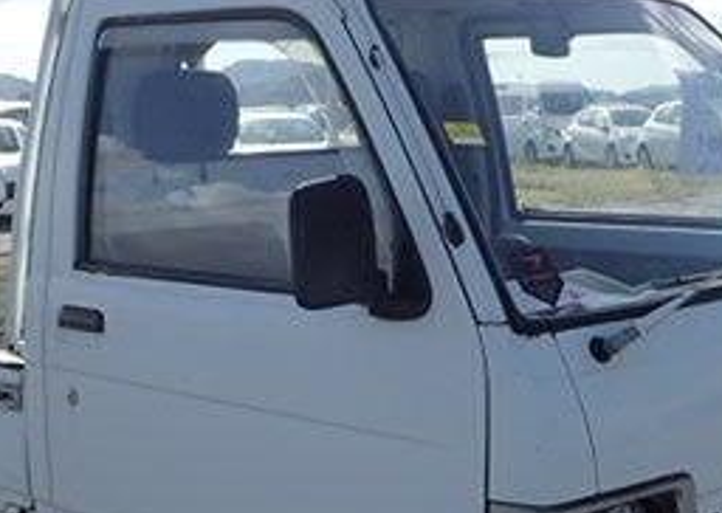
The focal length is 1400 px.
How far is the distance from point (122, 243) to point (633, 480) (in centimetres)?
135

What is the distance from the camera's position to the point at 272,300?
2955mm

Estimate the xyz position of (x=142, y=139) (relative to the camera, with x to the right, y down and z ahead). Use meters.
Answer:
(-0.52, -0.27, 3.34)

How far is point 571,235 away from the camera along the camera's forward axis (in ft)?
12.6

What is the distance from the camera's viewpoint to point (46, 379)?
11.2ft

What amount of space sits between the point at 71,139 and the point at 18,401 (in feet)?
2.22

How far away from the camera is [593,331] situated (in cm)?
270

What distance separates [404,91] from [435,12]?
0.43 meters

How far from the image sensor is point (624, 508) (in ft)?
8.67

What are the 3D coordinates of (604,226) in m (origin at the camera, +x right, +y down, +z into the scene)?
(0.67, -0.08, 3.88)

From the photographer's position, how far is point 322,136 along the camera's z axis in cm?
305

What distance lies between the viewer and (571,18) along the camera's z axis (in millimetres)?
3620

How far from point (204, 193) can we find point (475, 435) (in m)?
1.01

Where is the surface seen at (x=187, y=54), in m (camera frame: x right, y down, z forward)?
(-0.40, -0.46, 3.28)

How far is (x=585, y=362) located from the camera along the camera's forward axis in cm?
262

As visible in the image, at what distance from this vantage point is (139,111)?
11.0 feet

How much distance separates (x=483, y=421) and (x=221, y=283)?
781 mm

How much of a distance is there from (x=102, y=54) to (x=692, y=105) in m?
1.56
